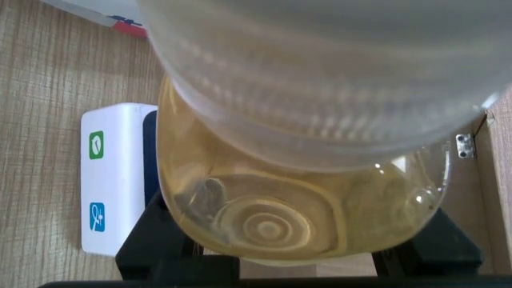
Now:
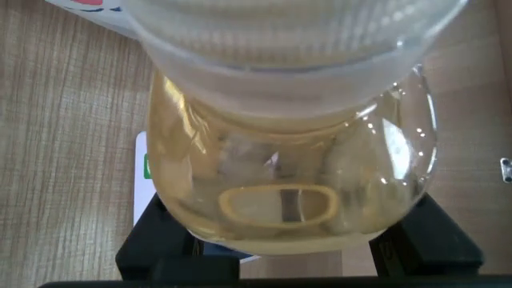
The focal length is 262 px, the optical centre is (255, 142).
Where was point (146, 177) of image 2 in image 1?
[91, 157]
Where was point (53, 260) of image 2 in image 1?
out of view
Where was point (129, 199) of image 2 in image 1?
[75, 182]
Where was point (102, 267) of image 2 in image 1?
[47, 252]
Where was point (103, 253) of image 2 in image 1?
[47, 237]
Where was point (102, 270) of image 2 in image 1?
[46, 254]
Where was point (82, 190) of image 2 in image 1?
[18, 172]
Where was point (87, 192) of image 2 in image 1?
[25, 174]
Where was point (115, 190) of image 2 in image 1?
[59, 172]
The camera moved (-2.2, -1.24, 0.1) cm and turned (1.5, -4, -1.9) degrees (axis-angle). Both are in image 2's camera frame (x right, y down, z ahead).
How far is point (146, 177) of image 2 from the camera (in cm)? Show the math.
Match in image 1: (91, 157)
Lens distortion: small
Without the rotation = (91, 157) rotated by (-1.5, 4, 1.9) degrees = (115, 158)
Parallax in x = 115 − 146 = -31 px
Pixels from centre = 115 − 255 = -140 px
Depth = (focal length × move right − pixels from centre × move ahead) ÷ parallax = (262 × (-2.2) − (-140) × 0.1) ÷ (-31) = (-576.4 − (-14)) ÷ (-31) = -562.4 ÷ (-31) = 18.1 cm
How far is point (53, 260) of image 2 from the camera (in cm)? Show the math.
Match in image 1: out of view, so can't triangulate
Estimated depth ≈ 14.8 cm
